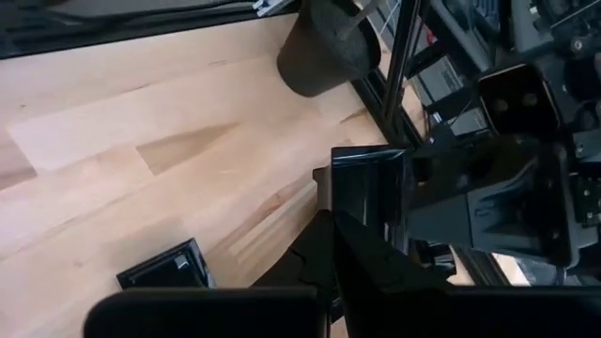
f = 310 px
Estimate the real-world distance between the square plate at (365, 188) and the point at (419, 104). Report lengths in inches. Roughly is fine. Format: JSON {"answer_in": 22}
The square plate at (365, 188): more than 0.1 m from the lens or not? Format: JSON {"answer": true}
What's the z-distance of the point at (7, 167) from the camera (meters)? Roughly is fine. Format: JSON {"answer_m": 0.22}
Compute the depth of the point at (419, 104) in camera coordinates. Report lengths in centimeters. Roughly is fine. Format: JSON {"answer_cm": 63}
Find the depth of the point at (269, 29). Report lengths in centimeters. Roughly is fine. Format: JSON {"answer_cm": 43}
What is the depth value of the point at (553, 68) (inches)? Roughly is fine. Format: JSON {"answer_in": 6}
